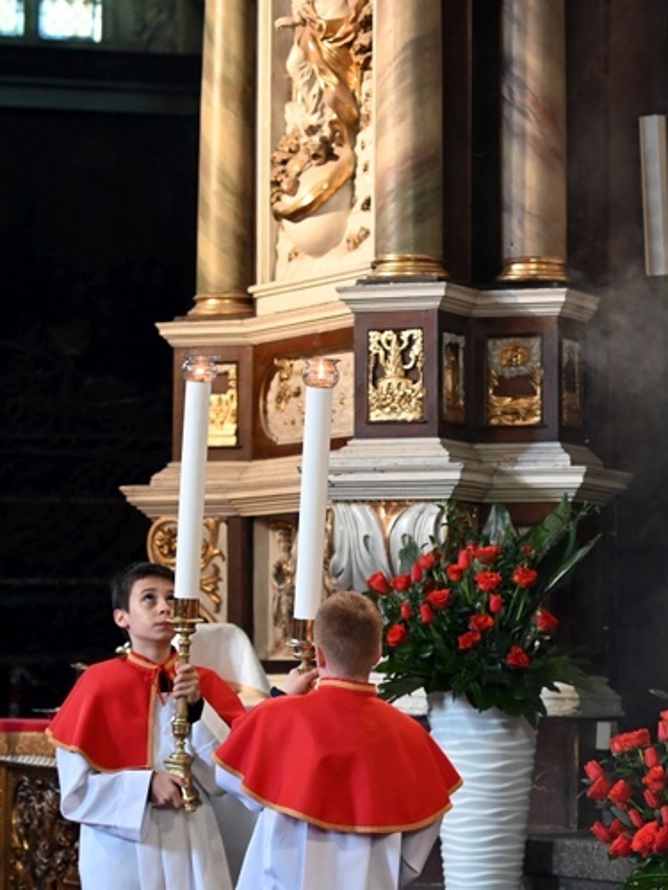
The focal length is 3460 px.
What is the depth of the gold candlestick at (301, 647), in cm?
711.2
